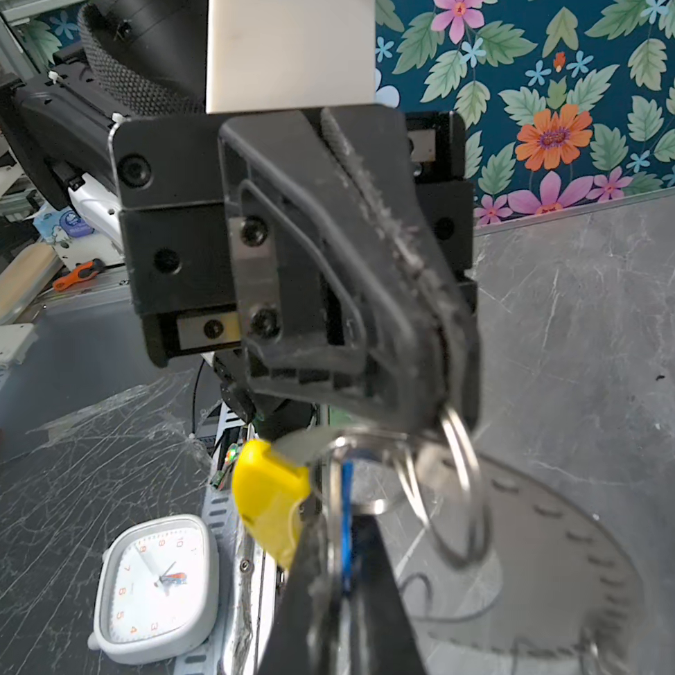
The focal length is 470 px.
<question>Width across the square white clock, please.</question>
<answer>Just about 10.2cm.</answer>
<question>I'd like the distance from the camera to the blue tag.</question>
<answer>7.7cm from the camera.</answer>
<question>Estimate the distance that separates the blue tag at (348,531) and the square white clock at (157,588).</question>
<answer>About 39.1cm.</answer>
